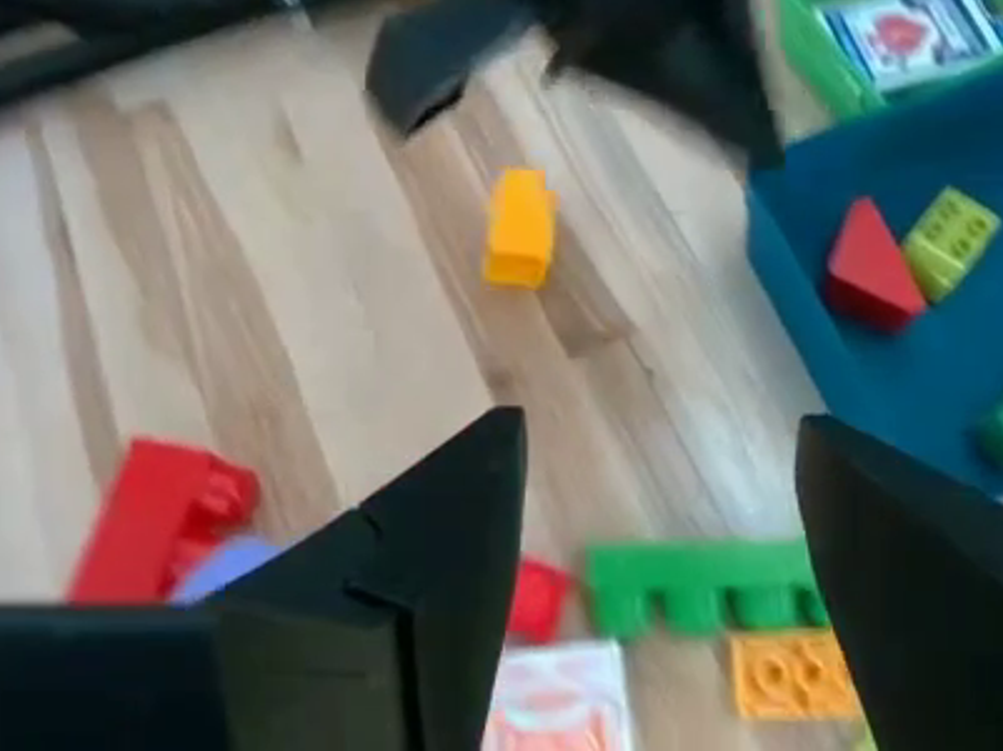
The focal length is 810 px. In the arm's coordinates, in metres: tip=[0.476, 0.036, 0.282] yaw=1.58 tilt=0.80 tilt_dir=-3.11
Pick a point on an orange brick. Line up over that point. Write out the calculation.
Orange brick: at (799, 664)
Where the gripper would land: (625, 612)
Gap right in the image ≈ 0.073 m
Gap up in the image ≈ -0.021 m
Image right, in the arm's axes = (cos(yaw), sin(yaw)) = (cos(1.58), sin(1.58)) = (-0.009, 1.000)
Image up, in the arm's axes = (-sin(yaw), cos(yaw)) = (-1.000, -0.009)
Move = gap right × image right + gap up × image up = 0.073 × (-0.009, 1.000) + (-0.021) × (-1.000, -0.009) = (0.020, 0.073) m
Target = tip + move = (0.476, 0.036) + (0.020, 0.073) = (0.496, 0.109) m
Length of the move = √(0.020² + 0.073²) = 0.076 m
Already lined up (within 0.02 m)? 0.076 ≥ 0.02, so no
